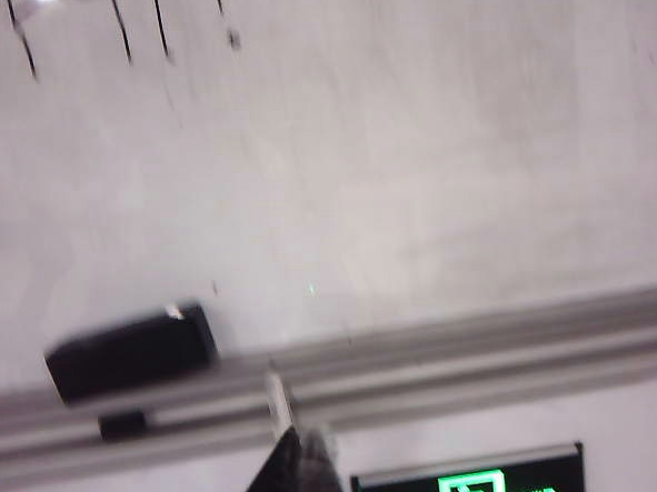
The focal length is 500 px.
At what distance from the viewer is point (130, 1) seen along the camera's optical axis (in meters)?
0.389

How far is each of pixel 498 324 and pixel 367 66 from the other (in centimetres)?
26.3

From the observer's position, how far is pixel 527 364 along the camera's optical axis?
444 millimetres

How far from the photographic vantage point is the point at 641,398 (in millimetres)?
465

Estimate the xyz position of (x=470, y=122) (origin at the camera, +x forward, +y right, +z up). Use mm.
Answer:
(428, 121, 105)

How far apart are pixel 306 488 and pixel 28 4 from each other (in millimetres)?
435

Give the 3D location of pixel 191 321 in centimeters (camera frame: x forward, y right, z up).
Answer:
(42.9, -11.5, -6.3)

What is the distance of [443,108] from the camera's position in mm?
424

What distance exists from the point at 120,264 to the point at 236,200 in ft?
0.377

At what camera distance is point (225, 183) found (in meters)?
0.432

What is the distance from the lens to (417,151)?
432 millimetres

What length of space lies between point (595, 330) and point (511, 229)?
0.391 feet

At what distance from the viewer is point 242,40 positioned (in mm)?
403

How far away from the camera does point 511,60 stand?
0.417m

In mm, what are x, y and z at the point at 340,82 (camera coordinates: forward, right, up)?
(414, 10, 134)

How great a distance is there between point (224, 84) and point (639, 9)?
0.345 m

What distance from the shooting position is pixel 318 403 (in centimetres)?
44.1

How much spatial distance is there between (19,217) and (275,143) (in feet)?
0.720
